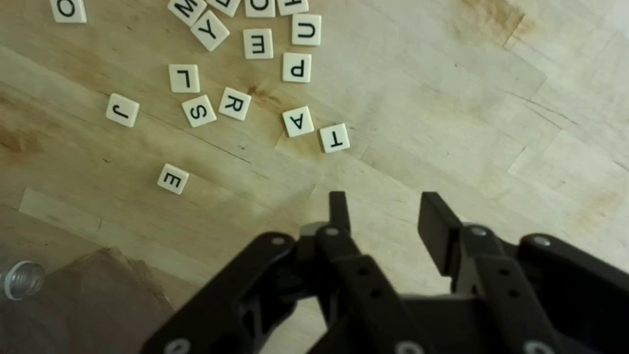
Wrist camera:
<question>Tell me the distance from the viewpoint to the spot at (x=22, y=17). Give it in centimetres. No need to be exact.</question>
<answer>It's about 23 cm away.</answer>
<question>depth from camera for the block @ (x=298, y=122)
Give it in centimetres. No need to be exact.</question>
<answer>The camera is 26 cm from the block @ (x=298, y=122).</answer>
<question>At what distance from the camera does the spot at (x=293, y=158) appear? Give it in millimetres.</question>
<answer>Its depth is about 270 mm.</answer>
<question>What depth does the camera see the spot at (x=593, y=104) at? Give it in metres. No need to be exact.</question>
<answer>Maybe 0.26 m.</answer>
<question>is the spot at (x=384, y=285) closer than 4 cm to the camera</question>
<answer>no</answer>
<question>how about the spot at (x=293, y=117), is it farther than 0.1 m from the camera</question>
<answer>yes</answer>
